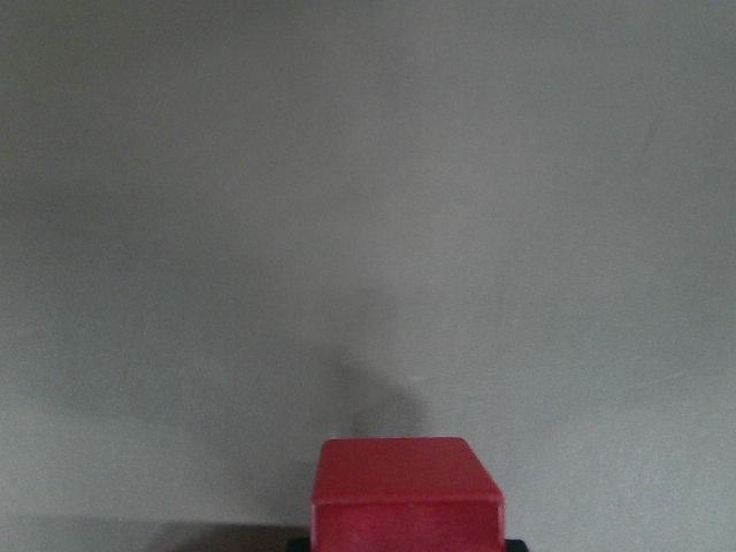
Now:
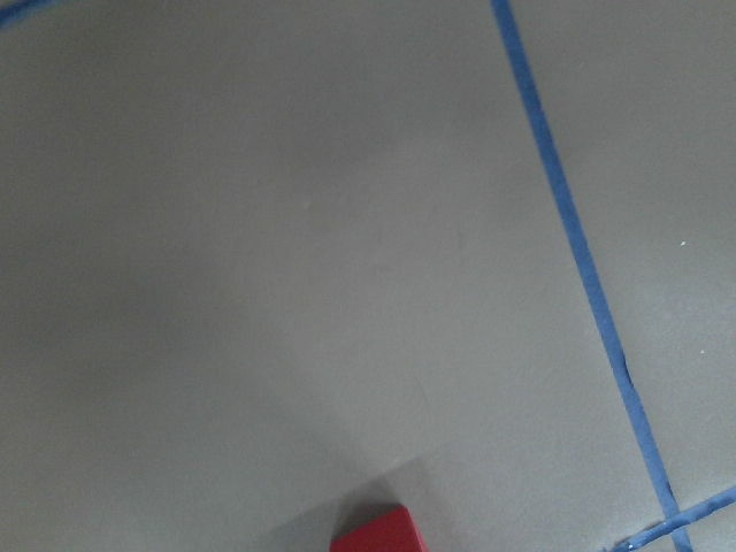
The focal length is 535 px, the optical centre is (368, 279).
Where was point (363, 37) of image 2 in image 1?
out of view
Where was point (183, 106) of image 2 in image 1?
out of view
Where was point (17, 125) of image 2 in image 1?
out of view
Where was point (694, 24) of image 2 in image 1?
out of view
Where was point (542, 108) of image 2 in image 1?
out of view
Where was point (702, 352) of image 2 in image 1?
out of view
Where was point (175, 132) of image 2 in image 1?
out of view
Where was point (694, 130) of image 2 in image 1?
out of view
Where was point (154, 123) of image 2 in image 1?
out of view
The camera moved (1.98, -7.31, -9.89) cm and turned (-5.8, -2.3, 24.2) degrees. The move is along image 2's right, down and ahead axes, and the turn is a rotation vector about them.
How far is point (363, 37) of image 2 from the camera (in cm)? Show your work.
In image 1: out of view, so can't triangulate
Depth by eye ≈ 28.0 cm
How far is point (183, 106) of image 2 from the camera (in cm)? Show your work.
In image 1: out of view, so can't triangulate
Depth by eye ≈ 27.5 cm
